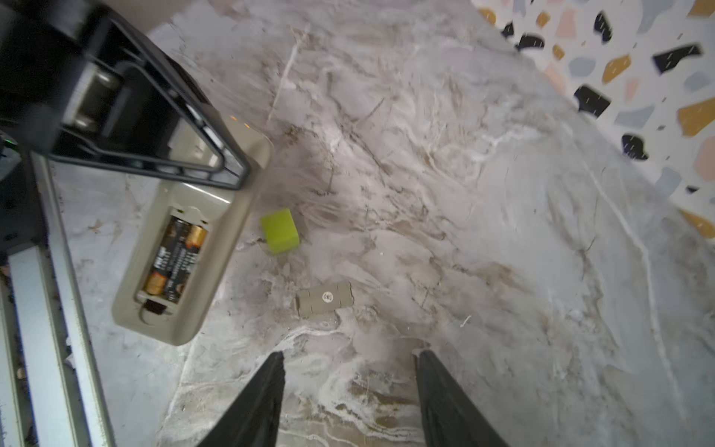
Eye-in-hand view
Where along the depth axis is the loose beige battery cover at (324, 297), counting from the camera? Use mm. Digits only. 254
How far from the camera would you say pixel (441, 156) is? Use mm. Digits only. 349
What is the depth separation between pixel (165, 223) and the green cube at (279, 231), the farther of the two? Use mm. Digits only. 104
i need the depth for pixel (394, 205)
Use mm. Digits only. 309
Nearer to camera: pixel (236, 37), or pixel (485, 341)? pixel (485, 341)
Tell me the distance from the viewpoint to pixel (269, 303). Use mm. Digits only. 247
How far are the green cube at (279, 231) and the loose beige battery cover at (324, 297) from each other? Use mm. Digits only. 77
Compute the depth of pixel (54, 281) in camera coordinates. Use mm. Digits only. 230
